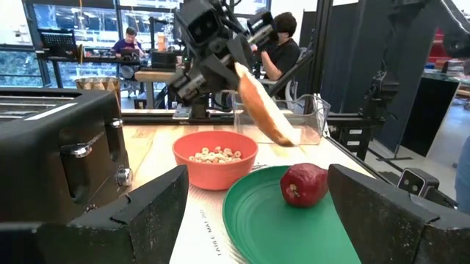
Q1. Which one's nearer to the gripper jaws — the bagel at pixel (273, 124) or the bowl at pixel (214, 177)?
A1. The bagel.

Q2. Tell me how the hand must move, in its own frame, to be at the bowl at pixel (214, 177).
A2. Left 4.6 cm, then down 13.1 cm, then forward 22.6 cm.

